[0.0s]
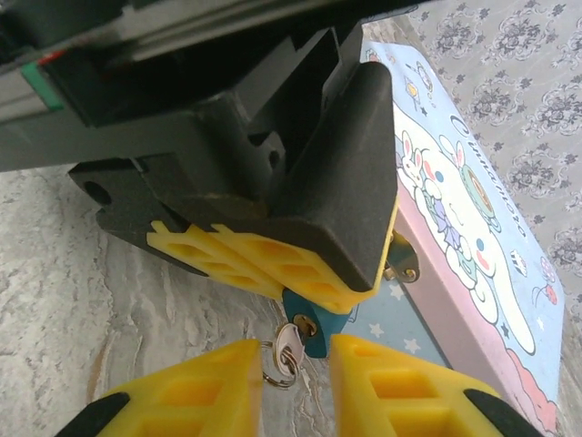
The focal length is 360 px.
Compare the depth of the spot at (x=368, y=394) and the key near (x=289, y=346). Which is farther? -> the key near (x=289, y=346)
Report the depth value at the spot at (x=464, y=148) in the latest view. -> approx. 194 millimeters
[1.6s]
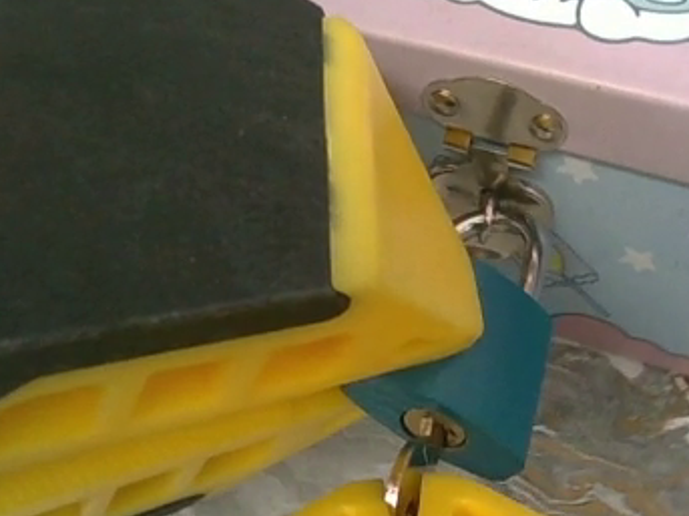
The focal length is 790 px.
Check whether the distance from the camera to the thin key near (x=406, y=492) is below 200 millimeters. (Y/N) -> Y
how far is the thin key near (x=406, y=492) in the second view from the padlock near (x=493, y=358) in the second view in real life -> approx. 19 millimeters
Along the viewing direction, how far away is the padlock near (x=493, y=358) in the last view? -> approx. 96 millimeters
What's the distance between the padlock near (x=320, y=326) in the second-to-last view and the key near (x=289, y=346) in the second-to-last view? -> approx. 11 millimeters
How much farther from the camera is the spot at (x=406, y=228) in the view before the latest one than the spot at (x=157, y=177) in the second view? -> 57 millimeters
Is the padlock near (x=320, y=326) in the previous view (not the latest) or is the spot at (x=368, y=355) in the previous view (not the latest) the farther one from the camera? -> the padlock near (x=320, y=326) in the previous view (not the latest)
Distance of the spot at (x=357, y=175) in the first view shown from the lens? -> approx. 66 millimeters
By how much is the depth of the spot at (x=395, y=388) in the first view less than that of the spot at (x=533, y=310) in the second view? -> 29 millimeters
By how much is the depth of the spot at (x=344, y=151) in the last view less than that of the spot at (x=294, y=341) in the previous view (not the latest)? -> 30 millimeters
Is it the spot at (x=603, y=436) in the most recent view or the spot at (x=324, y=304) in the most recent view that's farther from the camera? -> the spot at (x=603, y=436) in the most recent view
